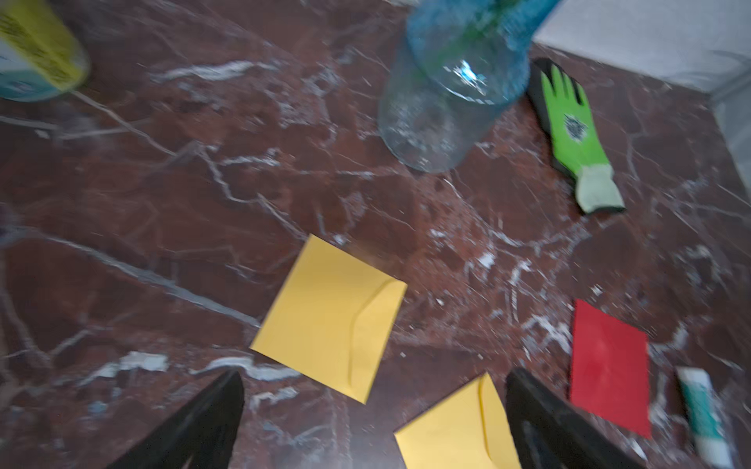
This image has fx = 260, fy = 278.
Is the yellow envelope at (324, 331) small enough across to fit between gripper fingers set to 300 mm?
Yes

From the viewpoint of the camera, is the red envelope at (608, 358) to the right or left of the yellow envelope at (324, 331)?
Right

